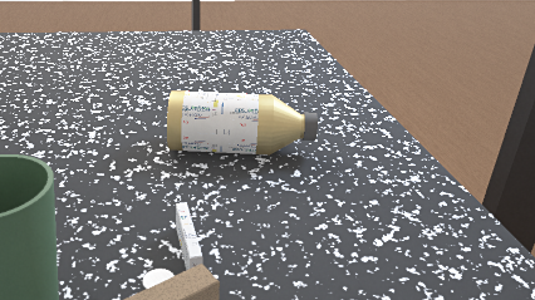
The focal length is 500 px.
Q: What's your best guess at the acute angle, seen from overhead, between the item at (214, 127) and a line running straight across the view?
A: 1°
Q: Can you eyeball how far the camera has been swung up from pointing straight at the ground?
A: 61°
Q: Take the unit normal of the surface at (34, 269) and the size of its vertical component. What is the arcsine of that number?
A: 5°
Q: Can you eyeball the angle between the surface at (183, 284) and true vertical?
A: 90°
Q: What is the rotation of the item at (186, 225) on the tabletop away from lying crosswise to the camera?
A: 72°
